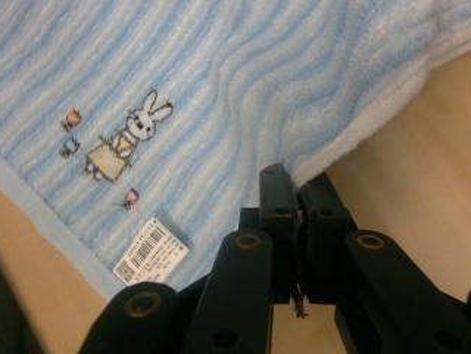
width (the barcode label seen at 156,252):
1.4 inches
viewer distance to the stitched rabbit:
7.3 inches
